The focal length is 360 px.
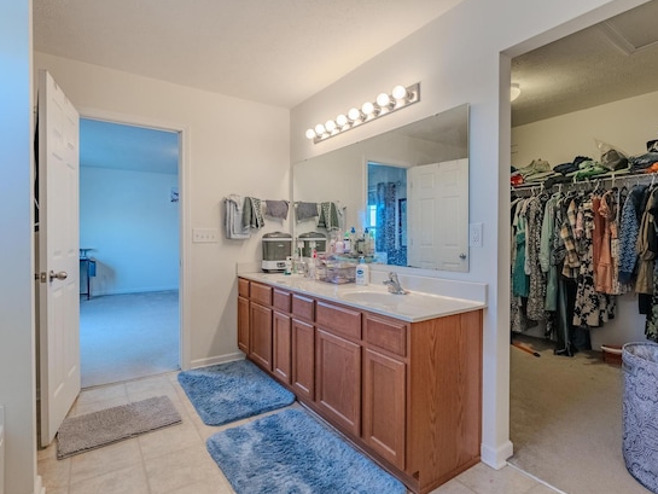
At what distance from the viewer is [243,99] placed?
10.7ft

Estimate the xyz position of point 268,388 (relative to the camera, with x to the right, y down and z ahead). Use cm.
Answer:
(-44, 103, 262)

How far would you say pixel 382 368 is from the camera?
1.66 meters

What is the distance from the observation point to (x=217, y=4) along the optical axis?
1945 millimetres

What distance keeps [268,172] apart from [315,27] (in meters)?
1.51

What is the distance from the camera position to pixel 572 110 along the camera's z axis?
11.4 feet

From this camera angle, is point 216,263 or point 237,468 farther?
point 216,263

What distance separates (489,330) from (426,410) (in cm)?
52

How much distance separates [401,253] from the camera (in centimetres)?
237

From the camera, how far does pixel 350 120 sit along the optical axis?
270cm

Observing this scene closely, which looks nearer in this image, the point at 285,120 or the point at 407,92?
the point at 407,92

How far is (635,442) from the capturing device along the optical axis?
163 centimetres

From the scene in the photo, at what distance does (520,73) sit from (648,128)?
4.60ft

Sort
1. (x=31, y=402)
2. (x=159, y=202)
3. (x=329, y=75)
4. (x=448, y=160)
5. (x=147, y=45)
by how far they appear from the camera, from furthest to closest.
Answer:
(x=159, y=202) > (x=329, y=75) > (x=147, y=45) > (x=448, y=160) > (x=31, y=402)

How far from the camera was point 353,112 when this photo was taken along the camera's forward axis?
2646 mm

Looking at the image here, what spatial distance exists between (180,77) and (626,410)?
358cm

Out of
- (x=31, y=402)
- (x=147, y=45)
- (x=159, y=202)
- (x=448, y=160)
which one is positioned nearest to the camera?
(x=31, y=402)

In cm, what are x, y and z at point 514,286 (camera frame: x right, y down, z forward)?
(185, 39, 351)

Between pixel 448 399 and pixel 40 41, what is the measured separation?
3228 millimetres

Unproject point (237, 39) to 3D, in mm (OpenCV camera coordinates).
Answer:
(-585, -1327, 2286)

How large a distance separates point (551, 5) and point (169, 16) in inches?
77.5

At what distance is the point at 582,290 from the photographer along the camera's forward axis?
322 cm
